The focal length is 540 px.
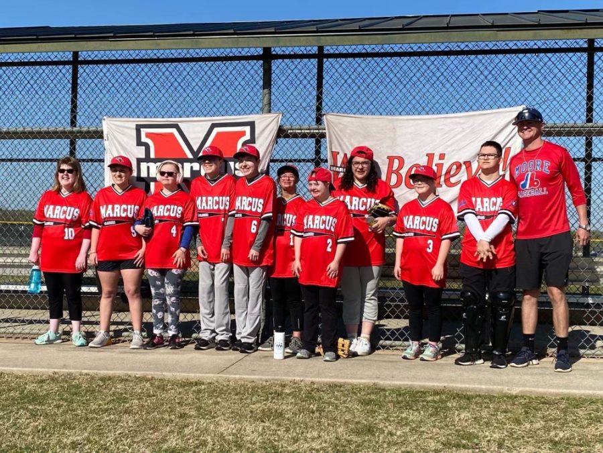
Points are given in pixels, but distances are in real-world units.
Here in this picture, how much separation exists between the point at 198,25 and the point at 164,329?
3.50 metres

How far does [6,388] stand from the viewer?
13.0 ft

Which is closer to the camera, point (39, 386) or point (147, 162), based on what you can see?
point (39, 386)

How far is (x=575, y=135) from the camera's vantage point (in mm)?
5121

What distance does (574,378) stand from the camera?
413 centimetres

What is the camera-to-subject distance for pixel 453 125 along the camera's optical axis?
5387 millimetres

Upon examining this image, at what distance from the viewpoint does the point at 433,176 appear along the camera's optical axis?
4758 millimetres

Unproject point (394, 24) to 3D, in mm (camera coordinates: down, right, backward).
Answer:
(-2081, 958, -5602)

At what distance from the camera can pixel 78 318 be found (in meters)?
5.43

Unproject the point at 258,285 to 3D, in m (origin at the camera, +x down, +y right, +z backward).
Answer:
(0.55, -0.39, -5.02)

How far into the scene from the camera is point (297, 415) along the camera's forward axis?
3.38 meters

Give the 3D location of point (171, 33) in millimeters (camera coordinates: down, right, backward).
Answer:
(-2004, -1346, -5637)

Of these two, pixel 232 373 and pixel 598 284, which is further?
pixel 598 284

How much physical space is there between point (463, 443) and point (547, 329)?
3982mm

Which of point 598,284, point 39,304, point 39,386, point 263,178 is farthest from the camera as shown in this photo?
point 39,304

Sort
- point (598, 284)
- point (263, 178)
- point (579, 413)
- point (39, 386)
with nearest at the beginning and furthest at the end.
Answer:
1. point (579, 413)
2. point (39, 386)
3. point (263, 178)
4. point (598, 284)

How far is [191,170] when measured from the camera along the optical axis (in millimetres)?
5719

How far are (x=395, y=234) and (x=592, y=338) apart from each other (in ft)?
8.81

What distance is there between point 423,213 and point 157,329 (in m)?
2.75

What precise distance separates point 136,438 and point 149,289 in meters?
3.94

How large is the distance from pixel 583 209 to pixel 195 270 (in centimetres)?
655

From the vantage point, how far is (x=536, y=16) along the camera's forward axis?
568 centimetres

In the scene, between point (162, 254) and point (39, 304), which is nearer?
point (162, 254)
